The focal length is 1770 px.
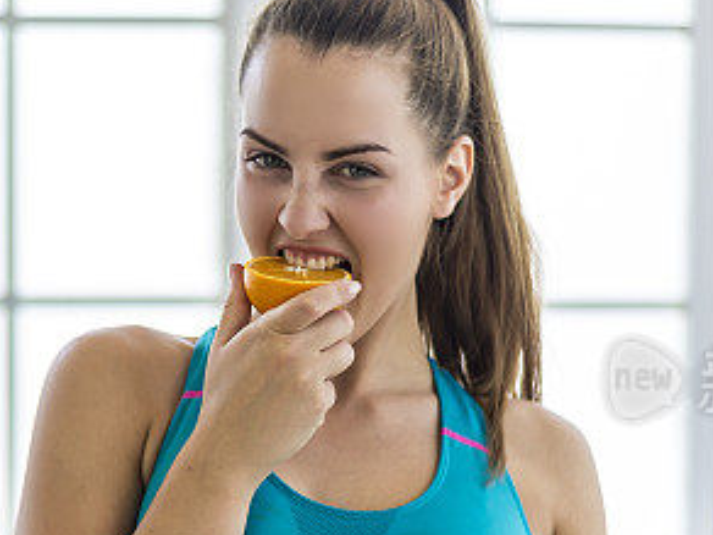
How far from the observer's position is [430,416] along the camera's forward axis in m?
1.51

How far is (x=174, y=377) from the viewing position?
1.42 meters

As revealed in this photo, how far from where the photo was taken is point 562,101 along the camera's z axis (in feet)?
10.6

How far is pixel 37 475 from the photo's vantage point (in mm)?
1360

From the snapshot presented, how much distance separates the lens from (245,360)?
120cm

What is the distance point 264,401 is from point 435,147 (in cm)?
38

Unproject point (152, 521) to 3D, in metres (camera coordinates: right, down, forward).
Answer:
(-0.14, 0.17, 1.20)

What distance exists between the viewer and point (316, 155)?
1.37 m

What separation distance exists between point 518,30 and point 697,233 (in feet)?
1.57

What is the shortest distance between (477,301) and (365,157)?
0.28 metres

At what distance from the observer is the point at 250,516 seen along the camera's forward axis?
4.50 feet

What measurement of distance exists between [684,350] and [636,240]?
0.21 m

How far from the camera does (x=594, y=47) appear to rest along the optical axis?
3.23 meters

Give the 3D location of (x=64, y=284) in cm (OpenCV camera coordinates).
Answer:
(-51, 3, 308)

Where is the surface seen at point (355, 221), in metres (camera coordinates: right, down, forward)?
(0.00, -0.03, 1.36)

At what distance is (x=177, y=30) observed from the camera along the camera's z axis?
10.2 feet

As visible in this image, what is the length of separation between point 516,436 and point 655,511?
1.77m

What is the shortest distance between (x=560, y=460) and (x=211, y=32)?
1744 millimetres
